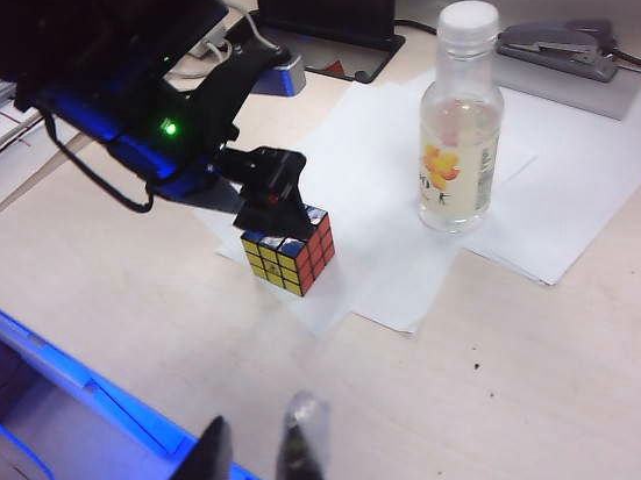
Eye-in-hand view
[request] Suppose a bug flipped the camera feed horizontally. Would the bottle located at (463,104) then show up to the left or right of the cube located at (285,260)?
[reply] left
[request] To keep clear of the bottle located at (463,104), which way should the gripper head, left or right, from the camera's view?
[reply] left
